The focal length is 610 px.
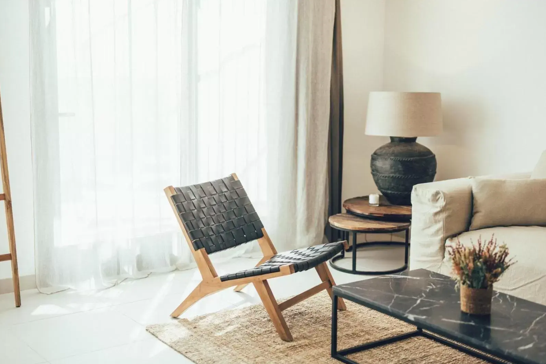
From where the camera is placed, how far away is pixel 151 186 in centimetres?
393

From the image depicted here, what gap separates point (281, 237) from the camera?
4544mm

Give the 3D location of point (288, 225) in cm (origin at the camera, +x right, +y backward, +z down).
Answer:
(12, -457, 33)

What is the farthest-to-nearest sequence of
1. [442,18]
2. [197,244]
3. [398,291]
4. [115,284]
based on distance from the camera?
[442,18]
[115,284]
[197,244]
[398,291]

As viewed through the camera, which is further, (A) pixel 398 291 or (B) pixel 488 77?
(B) pixel 488 77

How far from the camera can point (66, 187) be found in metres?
3.61

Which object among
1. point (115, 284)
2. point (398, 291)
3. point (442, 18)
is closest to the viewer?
point (398, 291)

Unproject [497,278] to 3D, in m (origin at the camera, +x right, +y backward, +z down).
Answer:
(0.82, -2.25, 0.35)

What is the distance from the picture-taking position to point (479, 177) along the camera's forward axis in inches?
141

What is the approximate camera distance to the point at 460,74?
440 centimetres

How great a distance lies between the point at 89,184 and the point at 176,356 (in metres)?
1.38

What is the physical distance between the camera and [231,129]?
426 cm

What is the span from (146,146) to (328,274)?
4.79 ft

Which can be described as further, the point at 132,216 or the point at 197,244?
the point at 132,216

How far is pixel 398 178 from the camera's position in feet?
13.9

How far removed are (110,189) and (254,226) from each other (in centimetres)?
97

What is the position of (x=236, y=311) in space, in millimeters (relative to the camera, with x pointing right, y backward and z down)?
(-195, -3290, 697)

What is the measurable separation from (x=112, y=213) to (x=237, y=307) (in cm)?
103

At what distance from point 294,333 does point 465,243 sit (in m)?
1.04

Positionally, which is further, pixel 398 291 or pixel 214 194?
pixel 214 194

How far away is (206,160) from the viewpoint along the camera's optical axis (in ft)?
13.7

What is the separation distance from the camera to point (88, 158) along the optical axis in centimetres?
364

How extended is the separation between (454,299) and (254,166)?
2209 millimetres
